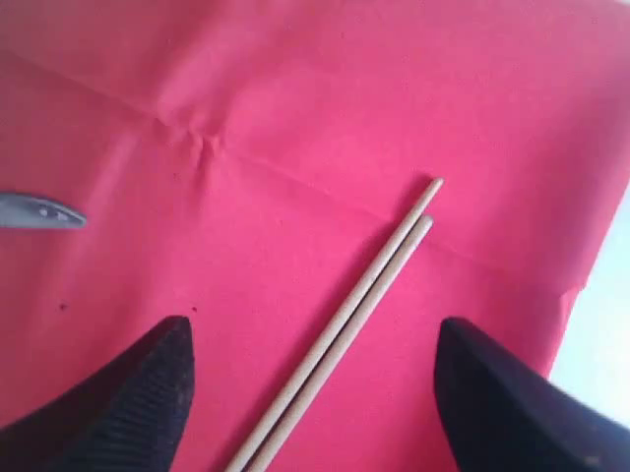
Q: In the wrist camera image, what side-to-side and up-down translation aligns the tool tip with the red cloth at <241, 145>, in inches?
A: Left by 1.4 in / up by 0.9 in
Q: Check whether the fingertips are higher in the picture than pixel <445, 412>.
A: Yes
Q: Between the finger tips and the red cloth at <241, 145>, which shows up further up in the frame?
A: The red cloth at <241, 145>
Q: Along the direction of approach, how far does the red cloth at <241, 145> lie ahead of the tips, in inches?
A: Roughly 5.6 in
